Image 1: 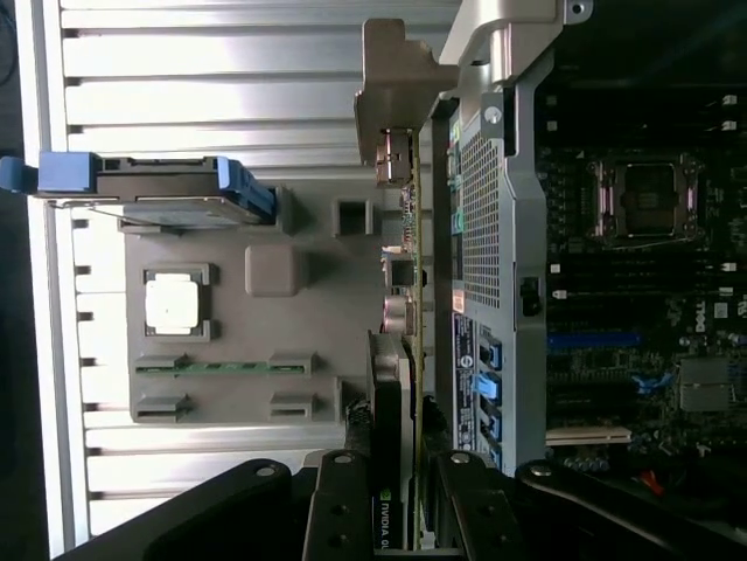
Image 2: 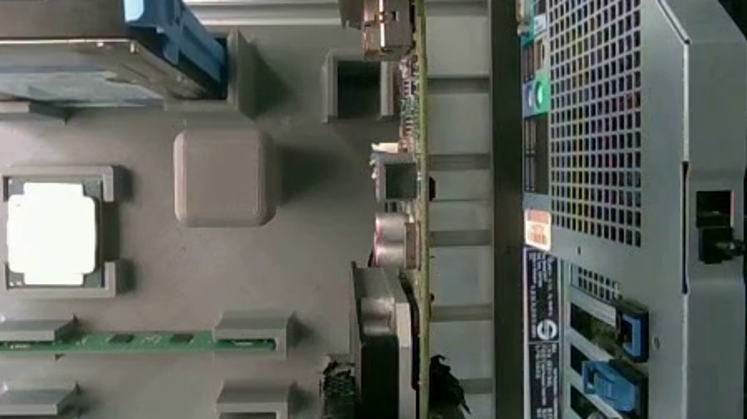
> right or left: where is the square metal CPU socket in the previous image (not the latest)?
right
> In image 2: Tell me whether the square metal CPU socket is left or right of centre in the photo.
left
